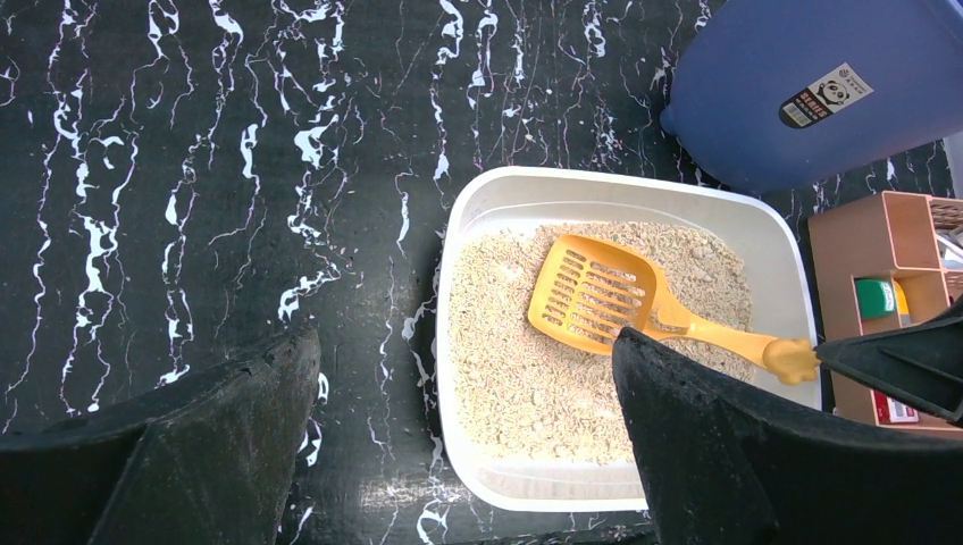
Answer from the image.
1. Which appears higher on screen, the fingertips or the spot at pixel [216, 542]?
The fingertips.
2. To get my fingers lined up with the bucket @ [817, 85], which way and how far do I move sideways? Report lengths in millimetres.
272mm to the right.
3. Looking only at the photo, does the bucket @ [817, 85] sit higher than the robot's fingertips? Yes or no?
Yes.
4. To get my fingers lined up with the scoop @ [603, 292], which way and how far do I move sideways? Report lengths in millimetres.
129mm to the right.
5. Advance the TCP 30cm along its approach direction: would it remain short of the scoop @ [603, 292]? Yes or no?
No.
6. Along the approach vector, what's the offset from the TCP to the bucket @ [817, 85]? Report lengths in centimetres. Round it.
28cm.
